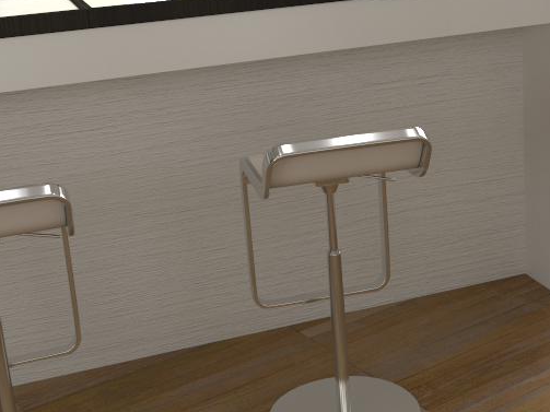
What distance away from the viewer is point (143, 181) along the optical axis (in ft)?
9.75

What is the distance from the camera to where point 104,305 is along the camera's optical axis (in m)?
3.05

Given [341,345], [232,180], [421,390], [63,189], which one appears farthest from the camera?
[232,180]

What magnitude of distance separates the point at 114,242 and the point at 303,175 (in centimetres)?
94

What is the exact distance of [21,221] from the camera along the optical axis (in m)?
2.08

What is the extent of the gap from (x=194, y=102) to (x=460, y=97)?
91 cm

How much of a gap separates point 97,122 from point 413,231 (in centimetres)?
113

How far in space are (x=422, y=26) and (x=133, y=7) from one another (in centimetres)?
87

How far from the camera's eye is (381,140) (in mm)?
2207

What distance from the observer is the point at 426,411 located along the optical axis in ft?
8.81

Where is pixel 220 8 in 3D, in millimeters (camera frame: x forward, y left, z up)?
(2672, 152, 549)

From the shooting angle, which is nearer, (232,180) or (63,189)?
(63,189)

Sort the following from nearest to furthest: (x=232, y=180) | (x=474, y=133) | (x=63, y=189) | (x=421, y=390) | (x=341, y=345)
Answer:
1. (x=63, y=189)
2. (x=341, y=345)
3. (x=421, y=390)
4. (x=232, y=180)
5. (x=474, y=133)

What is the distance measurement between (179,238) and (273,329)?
0.46 metres

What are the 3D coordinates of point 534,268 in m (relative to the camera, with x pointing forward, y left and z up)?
(3.42, -0.92, -0.22)

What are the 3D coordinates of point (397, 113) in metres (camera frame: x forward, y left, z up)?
(3.16, -0.40, 0.30)

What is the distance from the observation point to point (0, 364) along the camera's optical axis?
234 centimetres

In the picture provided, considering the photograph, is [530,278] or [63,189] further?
[530,278]

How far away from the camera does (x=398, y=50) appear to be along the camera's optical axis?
3094mm

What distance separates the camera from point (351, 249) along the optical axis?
3.25 meters

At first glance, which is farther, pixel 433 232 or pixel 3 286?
pixel 433 232

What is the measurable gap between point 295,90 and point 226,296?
70 cm

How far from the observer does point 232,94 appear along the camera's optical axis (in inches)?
117
